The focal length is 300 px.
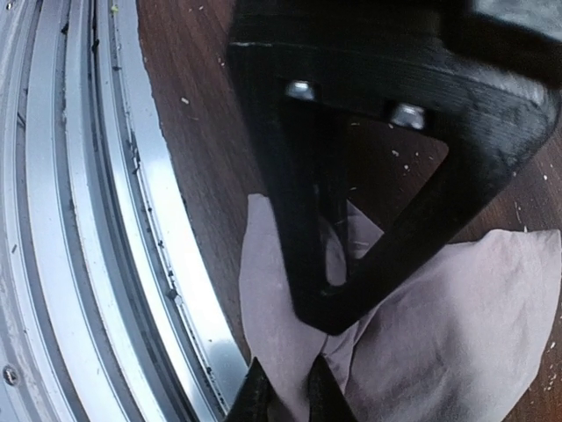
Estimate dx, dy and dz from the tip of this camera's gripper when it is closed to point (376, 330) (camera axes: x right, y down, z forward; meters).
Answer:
(0.033, -0.009, 0.010)

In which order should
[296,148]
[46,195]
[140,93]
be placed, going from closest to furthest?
1. [296,148]
2. [46,195]
3. [140,93]

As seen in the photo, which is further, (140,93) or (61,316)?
(140,93)

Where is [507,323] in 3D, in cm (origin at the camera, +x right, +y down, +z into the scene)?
(10.3, 5.3, 10.3)

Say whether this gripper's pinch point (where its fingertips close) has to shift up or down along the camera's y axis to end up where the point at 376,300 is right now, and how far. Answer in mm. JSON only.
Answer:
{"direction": "up", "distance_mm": 31}

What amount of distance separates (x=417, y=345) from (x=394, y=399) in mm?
24

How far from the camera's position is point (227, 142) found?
0.408ft

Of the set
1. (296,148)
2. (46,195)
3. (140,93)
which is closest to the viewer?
(296,148)

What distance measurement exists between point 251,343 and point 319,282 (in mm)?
31

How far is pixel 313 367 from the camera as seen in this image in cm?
8.1

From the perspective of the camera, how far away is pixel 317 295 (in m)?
0.081

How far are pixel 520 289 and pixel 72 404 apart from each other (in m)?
0.216

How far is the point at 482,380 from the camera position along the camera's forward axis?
0.308ft

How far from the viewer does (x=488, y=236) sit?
0.381ft

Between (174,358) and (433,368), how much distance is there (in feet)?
0.371

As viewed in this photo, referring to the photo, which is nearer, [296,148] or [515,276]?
[296,148]

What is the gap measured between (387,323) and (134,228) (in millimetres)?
120

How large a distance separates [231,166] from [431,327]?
0.106 metres

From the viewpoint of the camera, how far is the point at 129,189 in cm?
13.6

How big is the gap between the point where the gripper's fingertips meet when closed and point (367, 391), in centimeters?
3.4

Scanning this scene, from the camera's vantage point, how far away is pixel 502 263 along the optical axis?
0.370ft

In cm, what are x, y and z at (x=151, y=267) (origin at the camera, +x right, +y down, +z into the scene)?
(-6.3, 2.8, 12.9)

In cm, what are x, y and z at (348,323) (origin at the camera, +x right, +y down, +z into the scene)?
(1.8, 3.3, 8.0)

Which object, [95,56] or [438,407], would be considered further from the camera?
[95,56]

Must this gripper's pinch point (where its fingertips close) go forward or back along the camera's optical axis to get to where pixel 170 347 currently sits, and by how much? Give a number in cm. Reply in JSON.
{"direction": "forward", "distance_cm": 2.8}

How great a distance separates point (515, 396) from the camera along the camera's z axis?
87mm

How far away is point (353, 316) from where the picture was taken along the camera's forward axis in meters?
0.078
